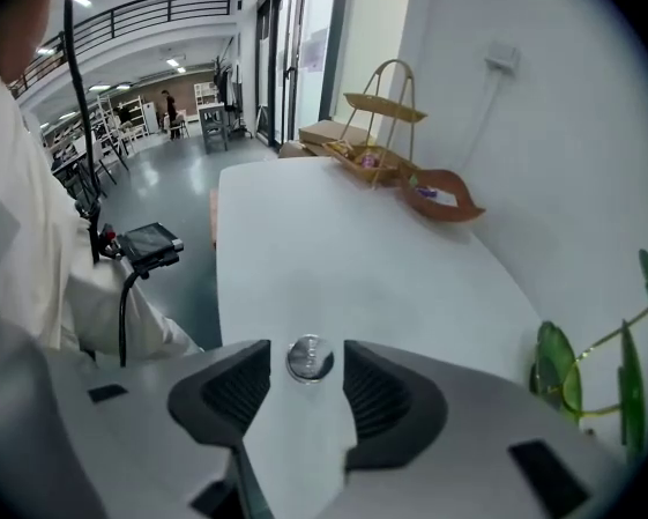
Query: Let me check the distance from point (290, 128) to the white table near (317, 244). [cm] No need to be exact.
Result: 231
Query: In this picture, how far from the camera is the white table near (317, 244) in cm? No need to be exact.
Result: 29
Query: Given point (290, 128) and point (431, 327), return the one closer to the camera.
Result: point (431, 327)
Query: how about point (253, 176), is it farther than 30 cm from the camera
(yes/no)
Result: Yes
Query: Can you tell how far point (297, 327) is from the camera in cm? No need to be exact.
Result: 20
